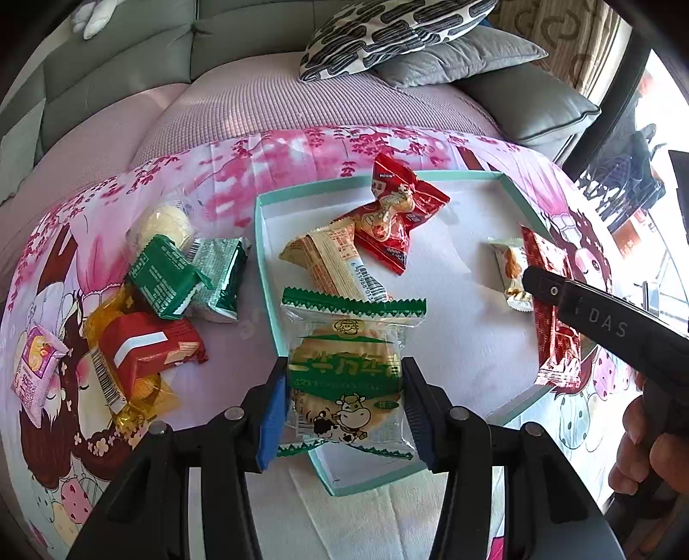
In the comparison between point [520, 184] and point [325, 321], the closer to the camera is point [325, 321].
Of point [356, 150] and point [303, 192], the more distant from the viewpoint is point [356, 150].
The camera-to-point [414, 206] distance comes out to 192 millimeters.
